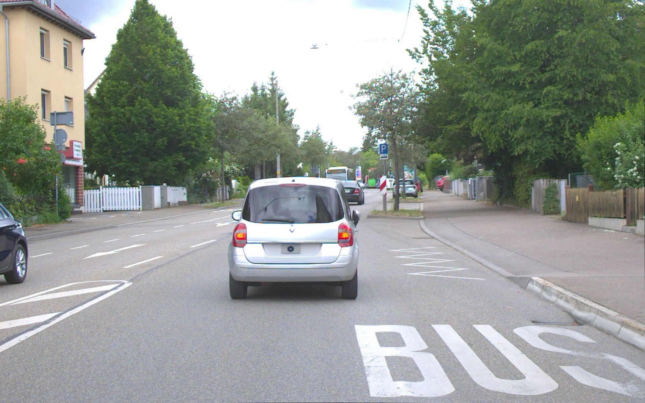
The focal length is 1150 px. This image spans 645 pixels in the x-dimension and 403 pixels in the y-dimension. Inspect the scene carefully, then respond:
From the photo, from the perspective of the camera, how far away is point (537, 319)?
12994mm

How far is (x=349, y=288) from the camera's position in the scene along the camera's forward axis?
14.3 metres

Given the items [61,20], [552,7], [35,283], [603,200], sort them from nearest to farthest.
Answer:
1. [35,283]
2. [603,200]
3. [552,7]
4. [61,20]

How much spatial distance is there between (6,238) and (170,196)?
1899 inches

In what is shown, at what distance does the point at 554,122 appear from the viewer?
131 ft

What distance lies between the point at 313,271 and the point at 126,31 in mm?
54558

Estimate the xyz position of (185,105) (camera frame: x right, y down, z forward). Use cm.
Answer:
(-819, -555, 7005)

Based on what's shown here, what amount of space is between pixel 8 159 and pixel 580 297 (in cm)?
2690

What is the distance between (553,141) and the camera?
39.8 m

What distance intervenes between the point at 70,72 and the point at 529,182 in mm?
23694

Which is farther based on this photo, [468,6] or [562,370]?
[468,6]

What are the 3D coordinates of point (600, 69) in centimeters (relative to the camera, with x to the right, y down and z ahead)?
(953, -433, 3922)

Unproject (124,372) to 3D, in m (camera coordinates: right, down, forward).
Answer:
(-1.58, 1.40, 9.28)

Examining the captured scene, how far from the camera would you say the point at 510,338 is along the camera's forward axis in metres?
11.2

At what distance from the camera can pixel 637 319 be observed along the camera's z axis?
11381 mm

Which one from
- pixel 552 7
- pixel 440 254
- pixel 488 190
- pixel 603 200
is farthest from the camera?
pixel 488 190

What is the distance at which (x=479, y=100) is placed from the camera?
41909 mm

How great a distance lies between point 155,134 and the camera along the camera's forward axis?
64.0 meters

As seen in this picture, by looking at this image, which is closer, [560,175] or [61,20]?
[560,175]

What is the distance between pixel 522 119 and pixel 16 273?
2614cm

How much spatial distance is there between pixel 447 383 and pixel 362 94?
37035mm

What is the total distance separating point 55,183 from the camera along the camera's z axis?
146 ft

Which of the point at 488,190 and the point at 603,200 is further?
the point at 488,190
